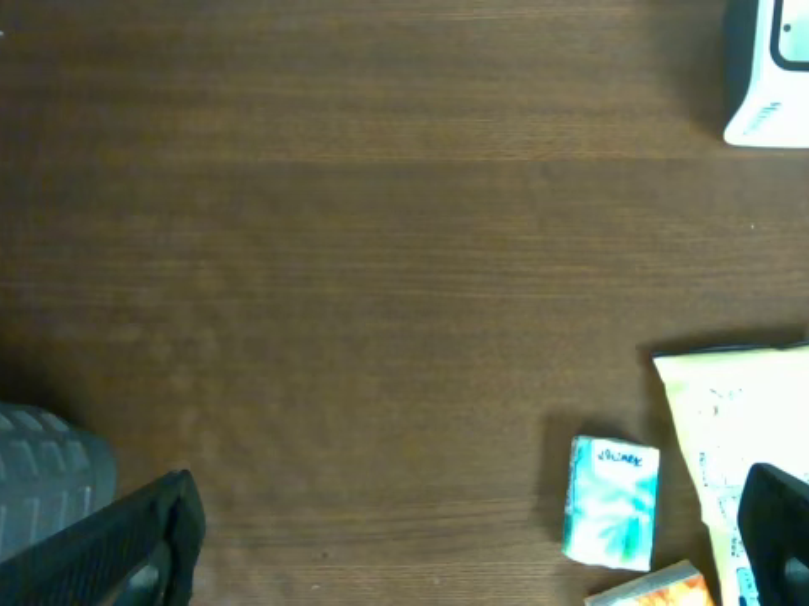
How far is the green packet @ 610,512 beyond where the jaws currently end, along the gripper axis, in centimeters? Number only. 17.8
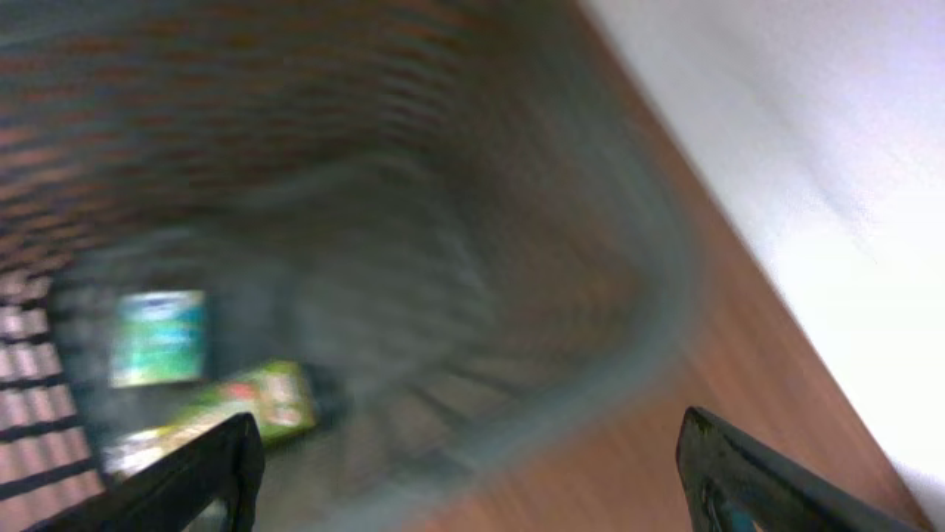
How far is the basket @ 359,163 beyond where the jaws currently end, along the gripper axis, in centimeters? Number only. 41.4
